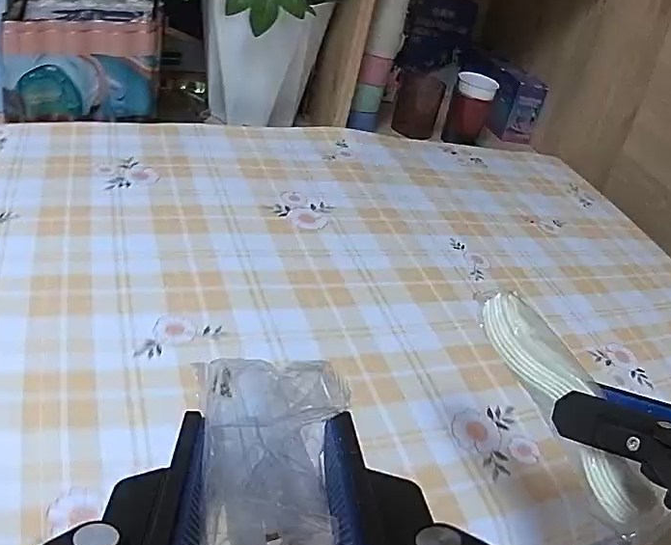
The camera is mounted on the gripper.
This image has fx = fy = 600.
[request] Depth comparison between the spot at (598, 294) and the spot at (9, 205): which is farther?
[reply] The spot at (598, 294) is more distant.
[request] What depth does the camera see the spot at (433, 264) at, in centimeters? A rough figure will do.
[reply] About 57 cm from the camera.
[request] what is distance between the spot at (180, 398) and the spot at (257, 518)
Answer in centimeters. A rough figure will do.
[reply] It's about 27 cm.
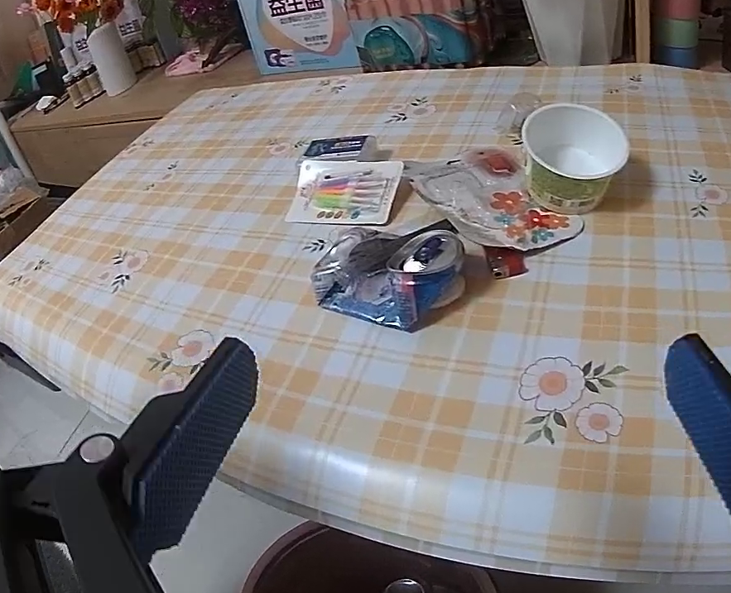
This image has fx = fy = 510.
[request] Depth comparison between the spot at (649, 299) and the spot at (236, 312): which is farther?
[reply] The spot at (236, 312) is more distant.
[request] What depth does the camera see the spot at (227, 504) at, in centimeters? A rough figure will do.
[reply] About 83 cm from the camera.
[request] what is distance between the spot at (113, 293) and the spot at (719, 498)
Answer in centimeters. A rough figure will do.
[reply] It's about 52 cm.
